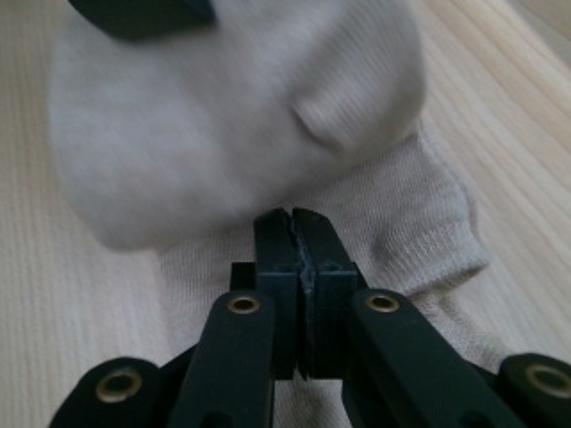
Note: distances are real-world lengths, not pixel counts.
Between the point at (521, 145) and the point at (11, 27), what's the distance? A rough figure will do.
Answer: 0.20 meters
Distance of the point at (11, 122) from the lens? A rough figure will do.
Answer: 0.14 meters
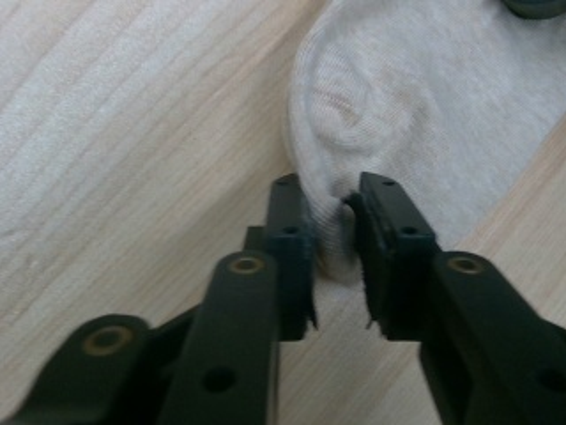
Between the point at (430, 46) and the point at (259, 50), what's the distance? A rough figure will do.
Answer: 0.05 meters
Distance of the point at (259, 50) from the lens? A rough figure will do.
Answer: 0.11 meters
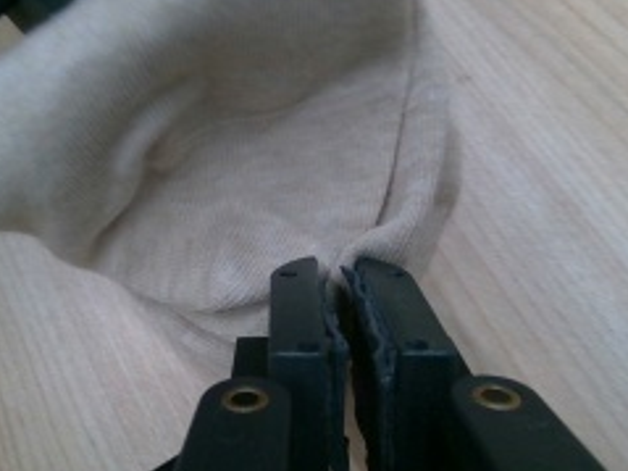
Between the point at (513, 406) and the point at (466, 77), what's the distance? A rough figure will do.
Answer: 0.09 meters
Distance of the point at (513, 406) from the lens? A rough figure will do.
Answer: 0.06 meters
